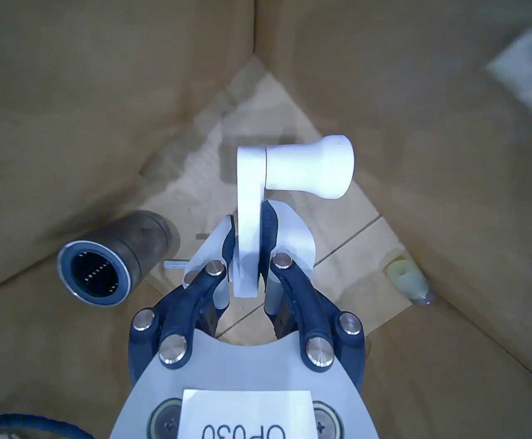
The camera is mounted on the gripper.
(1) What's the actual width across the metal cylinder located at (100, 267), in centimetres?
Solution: The metal cylinder located at (100, 267): about 4.9 cm.
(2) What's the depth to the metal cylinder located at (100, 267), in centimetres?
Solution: Close to 15.2 cm.
